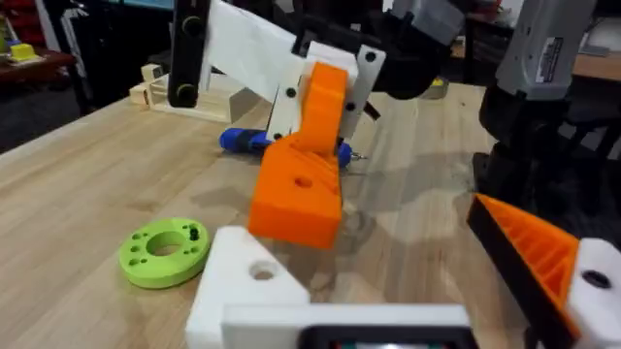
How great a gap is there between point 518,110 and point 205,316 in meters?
0.400

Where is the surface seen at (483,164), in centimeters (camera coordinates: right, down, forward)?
(26.9, -2.1, 53.9)

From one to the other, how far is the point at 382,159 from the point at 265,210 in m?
0.444

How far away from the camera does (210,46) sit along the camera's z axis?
31.9cm

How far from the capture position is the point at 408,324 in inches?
3.93

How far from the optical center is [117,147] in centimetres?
57.4

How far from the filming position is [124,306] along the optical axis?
0.324 m

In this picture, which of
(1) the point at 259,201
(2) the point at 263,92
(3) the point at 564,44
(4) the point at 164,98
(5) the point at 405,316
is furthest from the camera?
(4) the point at 164,98

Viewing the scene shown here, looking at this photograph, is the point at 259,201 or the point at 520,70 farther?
the point at 520,70

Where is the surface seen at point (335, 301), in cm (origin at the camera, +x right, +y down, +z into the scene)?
(2.6, 11.8, 33.6)

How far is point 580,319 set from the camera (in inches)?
4.98

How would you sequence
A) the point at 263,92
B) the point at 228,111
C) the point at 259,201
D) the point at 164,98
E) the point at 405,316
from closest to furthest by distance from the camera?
the point at 405,316 → the point at 259,201 → the point at 263,92 → the point at 228,111 → the point at 164,98

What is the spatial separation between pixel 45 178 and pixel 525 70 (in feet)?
2.034

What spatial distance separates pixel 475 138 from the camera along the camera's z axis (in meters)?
0.633

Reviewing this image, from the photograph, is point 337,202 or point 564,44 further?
point 564,44

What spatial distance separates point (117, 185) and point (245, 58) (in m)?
0.298

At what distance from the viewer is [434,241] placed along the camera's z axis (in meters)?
0.409

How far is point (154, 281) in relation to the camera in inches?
13.08

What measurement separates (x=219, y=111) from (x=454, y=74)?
5.617ft

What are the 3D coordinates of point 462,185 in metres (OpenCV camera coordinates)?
(0.222, 0.011, 0.507)

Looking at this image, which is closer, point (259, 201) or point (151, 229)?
point (259, 201)

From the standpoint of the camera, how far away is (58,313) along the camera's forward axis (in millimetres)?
317

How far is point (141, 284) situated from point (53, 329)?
74 mm
